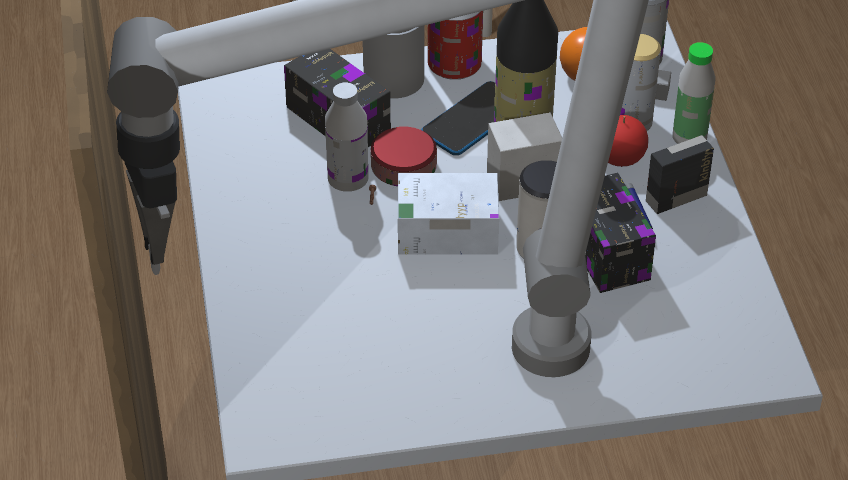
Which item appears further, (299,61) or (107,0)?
(107,0)

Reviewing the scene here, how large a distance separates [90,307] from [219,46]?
164.2cm

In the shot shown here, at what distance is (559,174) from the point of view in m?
2.084

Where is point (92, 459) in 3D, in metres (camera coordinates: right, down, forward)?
(-0.553, 0.366, 3.253)

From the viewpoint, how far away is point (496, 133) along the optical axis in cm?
244.1

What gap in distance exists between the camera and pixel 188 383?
3371 millimetres

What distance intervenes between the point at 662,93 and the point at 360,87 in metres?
0.410

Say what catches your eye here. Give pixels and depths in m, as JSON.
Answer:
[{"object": "can", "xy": [456, 46], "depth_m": 2.600}]

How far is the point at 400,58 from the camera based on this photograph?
2571 mm

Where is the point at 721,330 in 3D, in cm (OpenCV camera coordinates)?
(35.4, 10.8, 232.3)

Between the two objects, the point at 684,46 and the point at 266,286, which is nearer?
the point at 266,286

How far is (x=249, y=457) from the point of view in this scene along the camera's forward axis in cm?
218.6

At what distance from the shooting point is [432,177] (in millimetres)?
2418

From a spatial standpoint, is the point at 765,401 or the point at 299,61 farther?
the point at 299,61

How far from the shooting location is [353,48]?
4011mm

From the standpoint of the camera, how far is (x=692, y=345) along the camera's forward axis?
2.306 meters

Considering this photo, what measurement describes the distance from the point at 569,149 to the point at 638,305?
362 millimetres

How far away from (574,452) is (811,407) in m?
1.032
